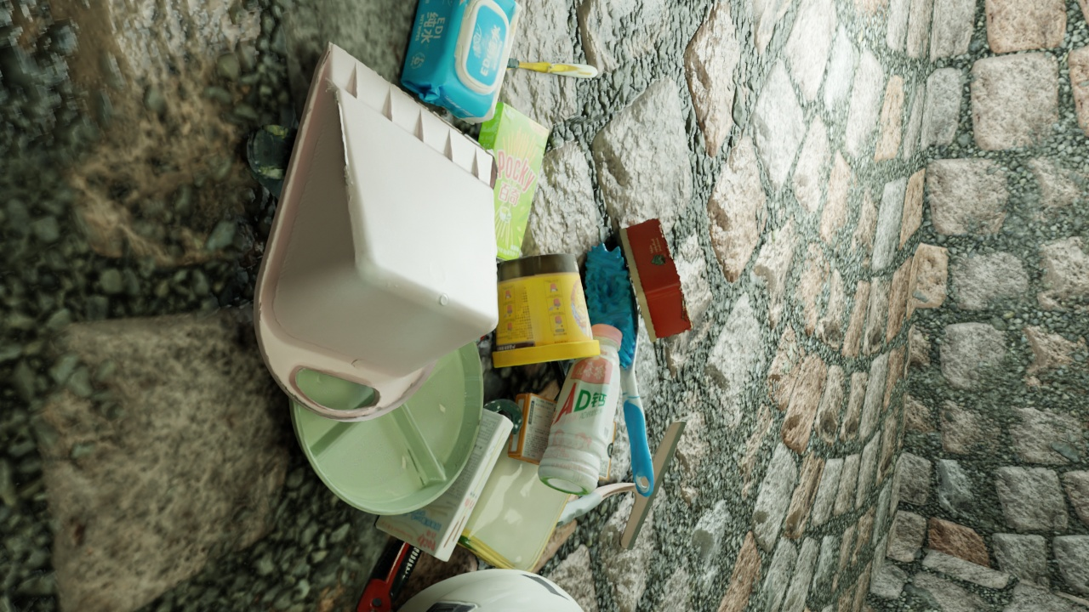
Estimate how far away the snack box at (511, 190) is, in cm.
84.9
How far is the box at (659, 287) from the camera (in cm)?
103.0
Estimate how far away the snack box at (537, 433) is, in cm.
93.4
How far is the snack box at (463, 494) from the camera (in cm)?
81.4
